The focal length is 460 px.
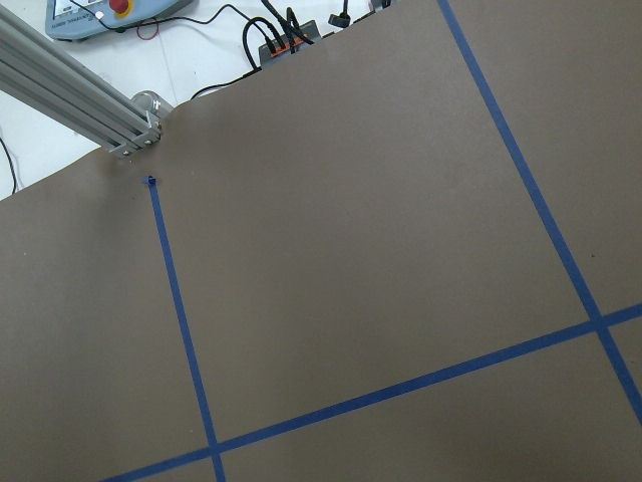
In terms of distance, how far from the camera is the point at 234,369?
19.67 inches

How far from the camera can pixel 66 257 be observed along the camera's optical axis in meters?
0.598

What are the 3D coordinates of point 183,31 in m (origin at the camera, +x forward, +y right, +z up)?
(0.760, -0.228, 0.341)

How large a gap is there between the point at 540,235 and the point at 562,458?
0.196 metres

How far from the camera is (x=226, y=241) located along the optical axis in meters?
0.536

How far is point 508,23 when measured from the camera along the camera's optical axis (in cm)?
49.3

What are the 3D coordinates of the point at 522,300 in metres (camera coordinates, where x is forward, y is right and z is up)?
(0.432, 0.186, -0.057)

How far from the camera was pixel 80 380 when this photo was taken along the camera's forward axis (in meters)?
0.553

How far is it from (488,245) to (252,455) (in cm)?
31.7

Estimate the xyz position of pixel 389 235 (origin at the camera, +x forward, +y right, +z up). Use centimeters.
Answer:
(48.2, 7.0, 0.4)

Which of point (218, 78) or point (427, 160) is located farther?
point (218, 78)

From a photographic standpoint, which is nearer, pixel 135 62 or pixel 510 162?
pixel 510 162

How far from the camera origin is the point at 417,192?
48.3cm

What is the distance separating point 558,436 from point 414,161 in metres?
0.289

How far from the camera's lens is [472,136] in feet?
1.570

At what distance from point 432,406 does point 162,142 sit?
44.4 centimetres

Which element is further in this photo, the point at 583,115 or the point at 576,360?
the point at 583,115

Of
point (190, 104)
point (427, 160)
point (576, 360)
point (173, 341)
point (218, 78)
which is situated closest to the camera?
point (576, 360)

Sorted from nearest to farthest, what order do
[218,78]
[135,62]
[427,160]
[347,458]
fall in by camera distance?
[347,458] → [427,160] → [218,78] → [135,62]

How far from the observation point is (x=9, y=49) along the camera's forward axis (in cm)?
40.4

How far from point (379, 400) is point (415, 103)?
31.1 centimetres

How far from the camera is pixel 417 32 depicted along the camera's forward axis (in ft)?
1.710

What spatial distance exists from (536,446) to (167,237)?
0.445 metres
